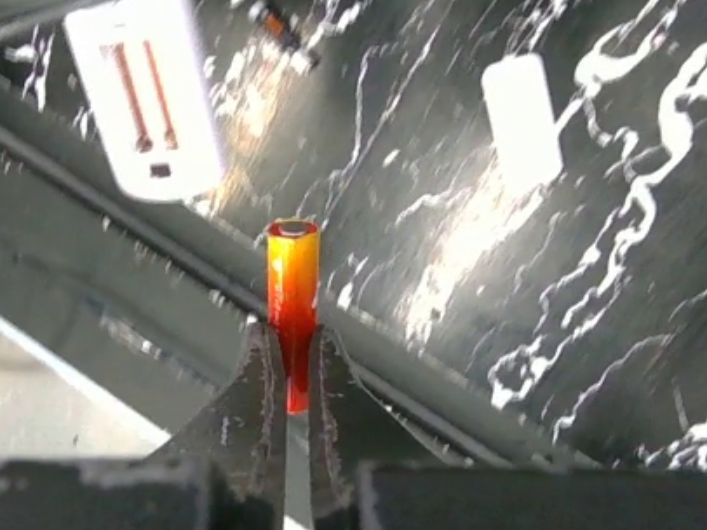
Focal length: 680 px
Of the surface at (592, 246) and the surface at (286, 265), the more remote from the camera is the surface at (592, 246).
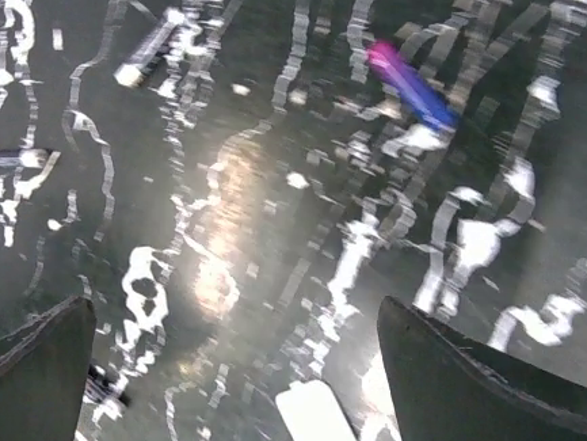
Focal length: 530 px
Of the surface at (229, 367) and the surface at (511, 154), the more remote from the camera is the surface at (229, 367).
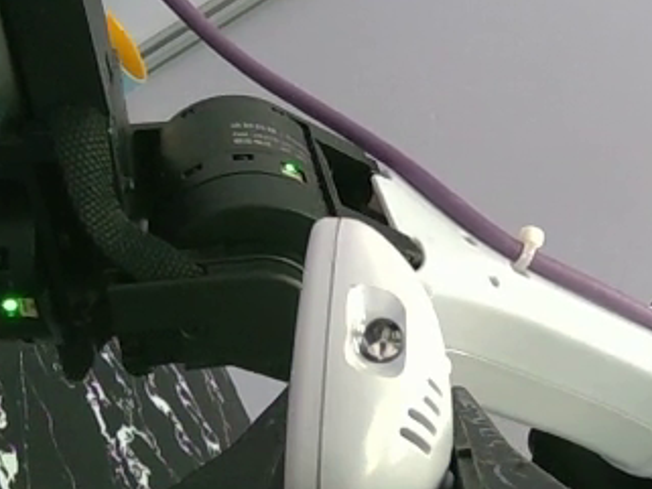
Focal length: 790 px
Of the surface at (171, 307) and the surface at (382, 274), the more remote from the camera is the surface at (171, 307).
